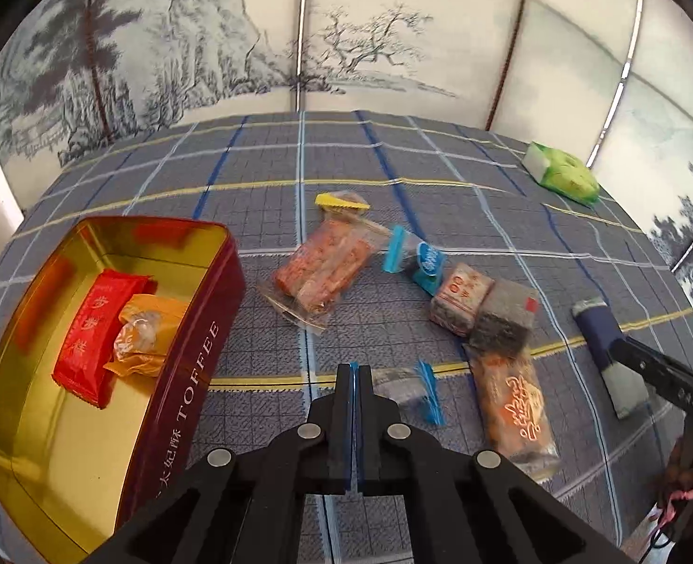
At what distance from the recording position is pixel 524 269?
240 mm

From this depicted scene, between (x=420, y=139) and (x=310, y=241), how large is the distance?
34.0 centimetres

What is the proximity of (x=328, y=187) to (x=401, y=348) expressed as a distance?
19.1 cm

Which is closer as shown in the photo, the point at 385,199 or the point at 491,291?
the point at 491,291

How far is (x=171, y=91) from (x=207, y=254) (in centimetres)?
57.9

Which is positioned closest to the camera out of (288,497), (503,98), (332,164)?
(288,497)

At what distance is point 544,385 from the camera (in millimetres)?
163

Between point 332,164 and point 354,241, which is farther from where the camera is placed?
point 332,164

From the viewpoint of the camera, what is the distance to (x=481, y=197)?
1.044 feet

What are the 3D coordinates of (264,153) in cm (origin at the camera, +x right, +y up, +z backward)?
(-10.9, 17.0, -34.6)

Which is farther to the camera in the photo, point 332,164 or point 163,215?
point 332,164

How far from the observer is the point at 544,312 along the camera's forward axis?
0.207m

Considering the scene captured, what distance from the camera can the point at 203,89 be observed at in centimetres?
48.7

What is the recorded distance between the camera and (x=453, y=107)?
59.9 cm

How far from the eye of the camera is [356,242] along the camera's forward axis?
208 mm

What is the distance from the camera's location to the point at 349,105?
0.591 m

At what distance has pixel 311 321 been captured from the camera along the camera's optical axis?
0.610 feet

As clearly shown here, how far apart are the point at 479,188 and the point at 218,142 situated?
37.8 cm

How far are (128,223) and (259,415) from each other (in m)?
0.175

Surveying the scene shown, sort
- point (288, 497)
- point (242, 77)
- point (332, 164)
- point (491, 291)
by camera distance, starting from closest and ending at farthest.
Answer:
point (288, 497) → point (491, 291) → point (332, 164) → point (242, 77)

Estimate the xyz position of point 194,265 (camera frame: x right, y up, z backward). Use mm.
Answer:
(-120, 14, -206)

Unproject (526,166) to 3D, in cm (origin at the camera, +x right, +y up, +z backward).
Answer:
(32.2, 21.5, -42.2)

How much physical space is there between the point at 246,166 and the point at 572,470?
1.423 feet
